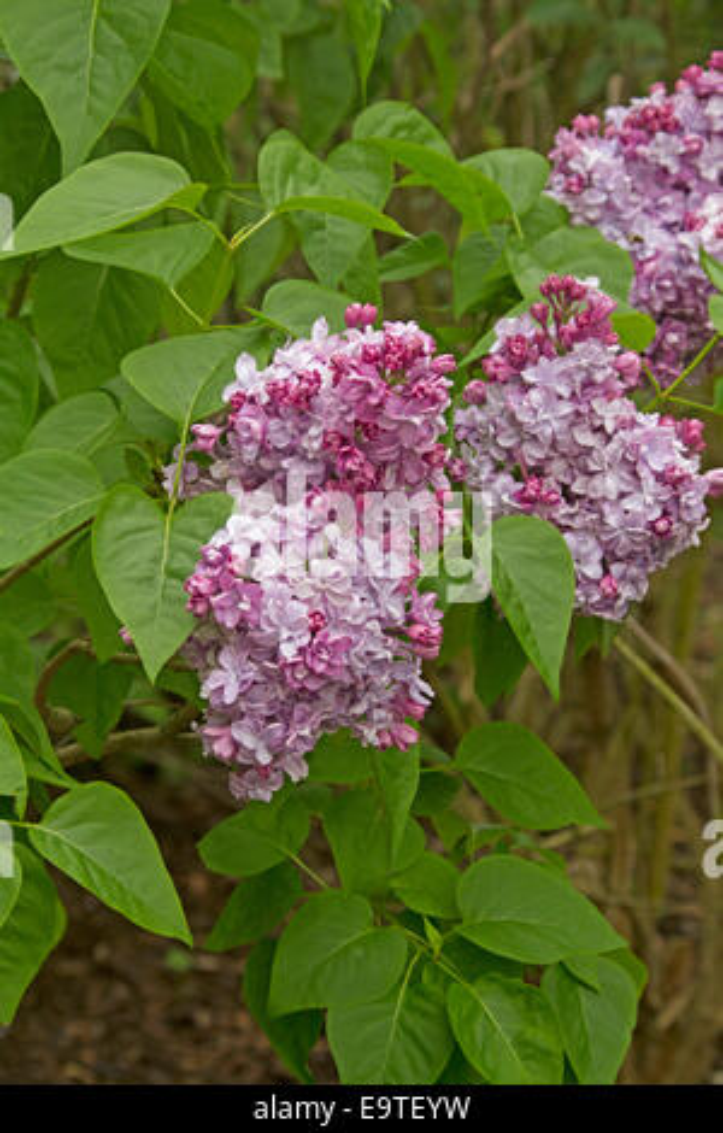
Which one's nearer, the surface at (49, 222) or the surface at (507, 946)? surface at (49, 222)
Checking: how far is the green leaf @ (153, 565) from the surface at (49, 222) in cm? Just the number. 14.3
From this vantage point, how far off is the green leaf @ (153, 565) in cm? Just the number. 97.0
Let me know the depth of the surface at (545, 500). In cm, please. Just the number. 106.0
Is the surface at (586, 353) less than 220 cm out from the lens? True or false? true
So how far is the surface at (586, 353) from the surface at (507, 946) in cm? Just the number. 29.9
